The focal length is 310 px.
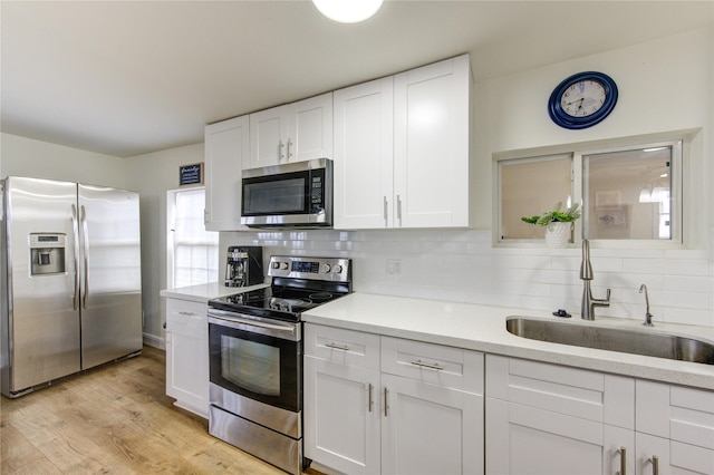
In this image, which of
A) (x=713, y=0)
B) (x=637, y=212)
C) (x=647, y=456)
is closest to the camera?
(x=647, y=456)

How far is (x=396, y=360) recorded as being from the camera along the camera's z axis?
1467mm

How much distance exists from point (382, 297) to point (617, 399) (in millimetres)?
1284

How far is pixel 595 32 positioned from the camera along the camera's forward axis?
1452 millimetres

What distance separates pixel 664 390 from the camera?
3.40 ft

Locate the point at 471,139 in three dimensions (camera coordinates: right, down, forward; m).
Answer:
(0.64, -0.55, 1.73)

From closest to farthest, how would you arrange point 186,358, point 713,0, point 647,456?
point 647,456
point 713,0
point 186,358

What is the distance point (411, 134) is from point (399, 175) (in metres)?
0.24

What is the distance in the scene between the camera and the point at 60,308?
2.70 m

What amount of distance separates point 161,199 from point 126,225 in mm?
508

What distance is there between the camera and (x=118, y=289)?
3111 millimetres

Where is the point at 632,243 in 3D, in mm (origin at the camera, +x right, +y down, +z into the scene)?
(1475, 33, 1643)

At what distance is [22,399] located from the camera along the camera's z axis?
2492 mm

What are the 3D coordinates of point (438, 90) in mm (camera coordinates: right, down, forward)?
(449, -804, 1678)

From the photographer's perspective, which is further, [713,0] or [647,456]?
[713,0]

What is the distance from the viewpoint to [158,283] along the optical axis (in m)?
3.60

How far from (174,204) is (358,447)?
319cm

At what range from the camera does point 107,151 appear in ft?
11.5

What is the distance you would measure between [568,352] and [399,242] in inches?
45.8

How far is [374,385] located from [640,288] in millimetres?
1364

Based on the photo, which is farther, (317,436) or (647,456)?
(317,436)

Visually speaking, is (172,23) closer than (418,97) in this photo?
Yes

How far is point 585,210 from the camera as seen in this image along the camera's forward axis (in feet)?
5.79
